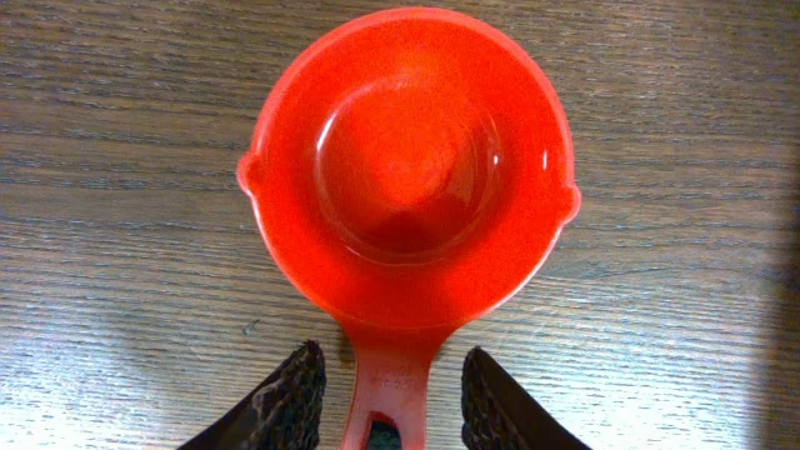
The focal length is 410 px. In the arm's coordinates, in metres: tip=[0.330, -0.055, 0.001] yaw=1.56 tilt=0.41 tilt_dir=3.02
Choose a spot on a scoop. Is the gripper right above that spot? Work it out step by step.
Scoop: pixel (406, 181)
Spot straight below the gripper: (396, 369)
Offset right in the image: about 0.002 m
Offset up in the image: about 0.044 m
Image right, in the arm's axes = (cos(yaw), sin(yaw)) = (cos(1.56), sin(1.56)) = (0.011, 1.000)
Image up, in the arm's axes = (-sin(yaw), cos(yaw)) = (-1.000, 0.011)
Move = offset right * image right + offset up * image up = 0.002 * (0.011, 1.000) + 0.044 * (-1.000, 0.011) = (-0.044, 0.002) m
Target = tip + move = (0.330, -0.055) + (-0.044, 0.002) = (0.286, -0.053) m
Distance to move = sqrt((-0.044)^2 + 0.002^2) = 0.044 m
Lined up (within 0.02 m)? 0.044 >= 0.02, so no
